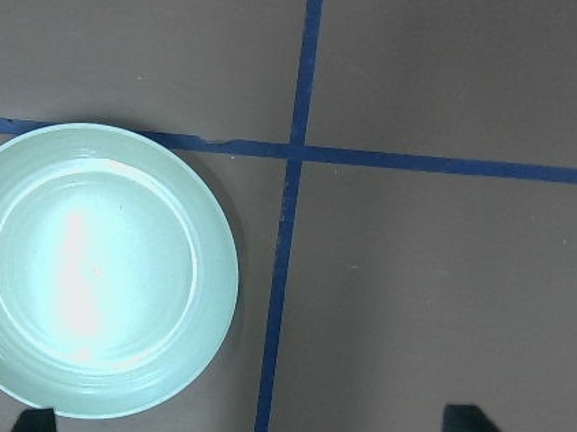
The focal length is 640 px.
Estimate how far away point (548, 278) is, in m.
0.438
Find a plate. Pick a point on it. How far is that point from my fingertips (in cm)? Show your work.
Where the fingertips would meet: at (248, 421), depth ≈ 15.9 cm
Plate: at (86, 254), depth ≈ 43.2 cm
Ahead = object depth − fingertip depth = 43.2 − 15.9 = 27.3 cm
Right of the fingertips ≈ -8.9 cm
Down from the fingertips ≈ -4.6 cm
Distance = √(ahead² + right² + down²) = √(27.3² + (-8.9)² + (-4.6)²) = 29.1 cm
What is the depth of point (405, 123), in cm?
41.4
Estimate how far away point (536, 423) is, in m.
0.466
